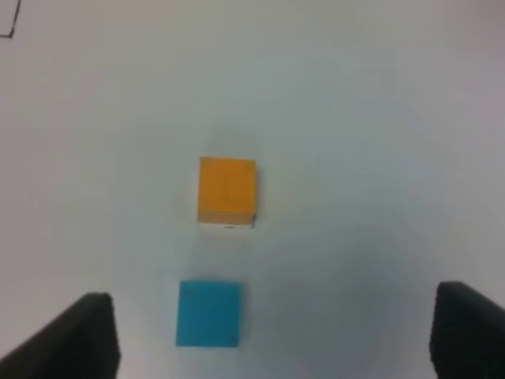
Query: Is the blue cube beyond where the jaws end up after a 400 mm advance along their pointing direction? Return a boolean.
Result: false
Query: Still short of the orange block after the jaws advance 400 mm straight ahead? Return a boolean.
Result: false
Query: Looking at the image, is the blue cube situated on the gripper's left or right?
Result: left
Query: Could you tell me how far to the left or right the orange block is from the fingers (millimeters)?
Result: left by 15 mm
